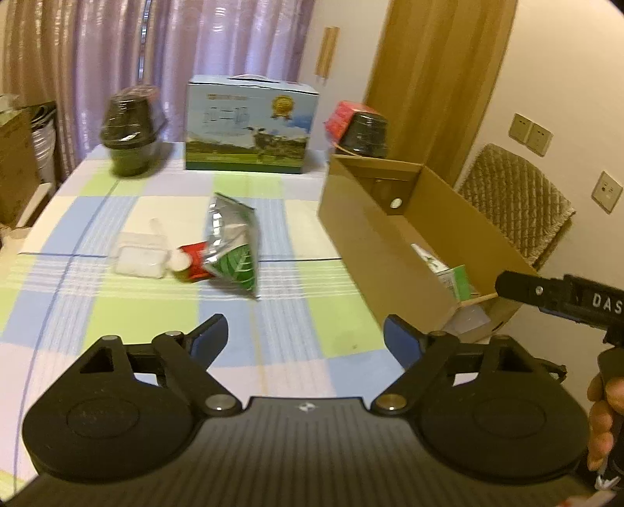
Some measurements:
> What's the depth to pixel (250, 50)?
I'd say 120.8 cm.
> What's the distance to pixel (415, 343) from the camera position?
Around 10.5 cm.
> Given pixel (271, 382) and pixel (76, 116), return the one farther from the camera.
Pixel (76, 116) is further away.
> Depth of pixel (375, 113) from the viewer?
Around 62.4 cm.
